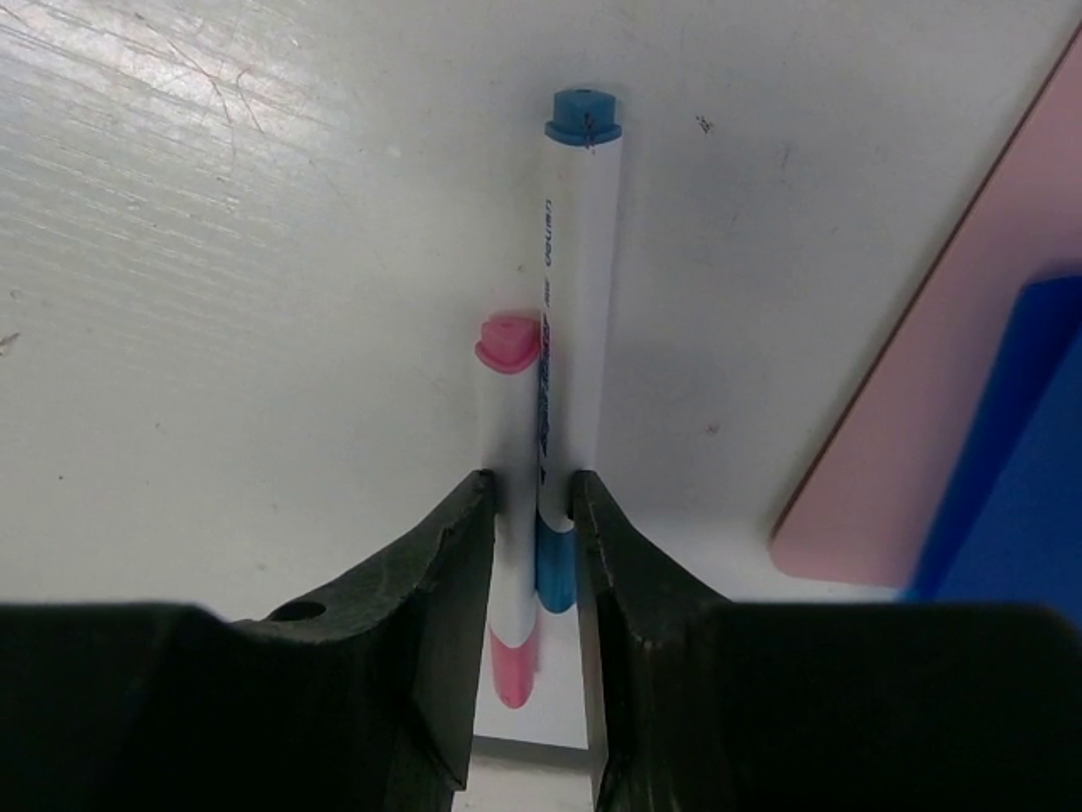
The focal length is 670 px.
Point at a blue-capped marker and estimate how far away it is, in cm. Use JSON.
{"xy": [580, 176], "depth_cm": 11.2}
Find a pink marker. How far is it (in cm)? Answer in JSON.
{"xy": [509, 347], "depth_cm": 13.0}
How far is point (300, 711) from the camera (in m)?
0.051
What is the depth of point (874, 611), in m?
0.033
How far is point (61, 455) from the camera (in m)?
0.142
